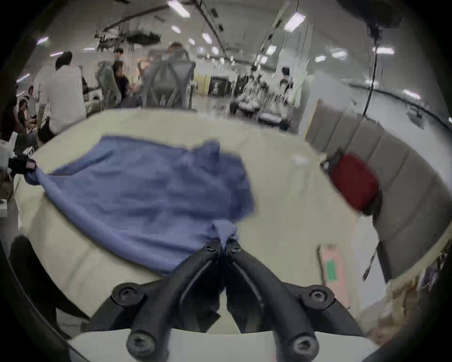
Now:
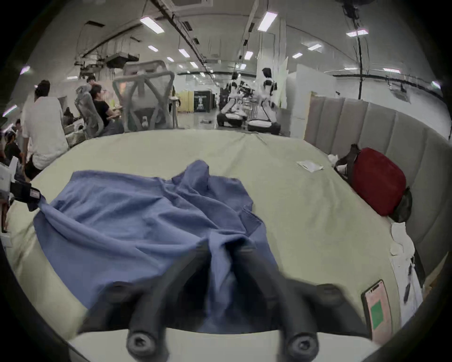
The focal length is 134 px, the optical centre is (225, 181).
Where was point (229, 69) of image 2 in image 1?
[250, 59]
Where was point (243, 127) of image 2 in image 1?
[253, 117]
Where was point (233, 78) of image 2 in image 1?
[252, 69]
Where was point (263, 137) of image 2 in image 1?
[266, 132]
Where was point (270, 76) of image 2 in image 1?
[288, 74]
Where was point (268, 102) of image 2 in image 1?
[281, 99]
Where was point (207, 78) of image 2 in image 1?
[226, 64]
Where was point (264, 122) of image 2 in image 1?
[274, 117]
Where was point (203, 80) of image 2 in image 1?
[222, 65]
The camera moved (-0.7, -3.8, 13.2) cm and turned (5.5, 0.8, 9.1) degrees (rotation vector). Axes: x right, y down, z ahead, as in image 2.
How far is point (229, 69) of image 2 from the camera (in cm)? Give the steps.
In image 1: (250, 59)
Lens distortion: too large to triangulate
Estimated depth ≈ 533.6 cm
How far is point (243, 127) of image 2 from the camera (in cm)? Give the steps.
In image 1: (253, 117)
Lens distortion: too large to triangulate
Estimated depth ≈ 340.7 cm
